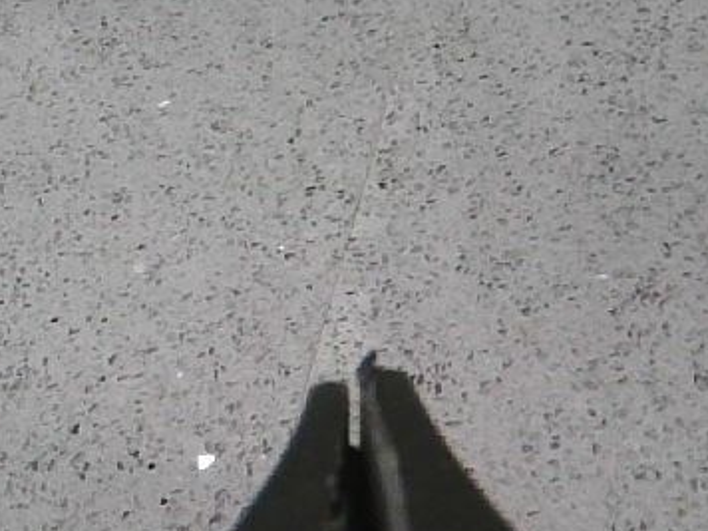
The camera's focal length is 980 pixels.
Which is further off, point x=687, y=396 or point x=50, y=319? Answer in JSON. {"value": "point x=50, y=319"}
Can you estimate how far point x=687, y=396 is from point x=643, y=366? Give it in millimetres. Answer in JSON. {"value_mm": 12}
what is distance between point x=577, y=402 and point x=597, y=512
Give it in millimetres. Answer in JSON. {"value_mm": 27}
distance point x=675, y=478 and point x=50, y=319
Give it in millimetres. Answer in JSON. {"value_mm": 175}
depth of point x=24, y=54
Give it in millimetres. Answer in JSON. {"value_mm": 361}
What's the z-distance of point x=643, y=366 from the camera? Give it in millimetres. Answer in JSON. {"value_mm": 246}
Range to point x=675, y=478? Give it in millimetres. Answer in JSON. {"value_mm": 230}
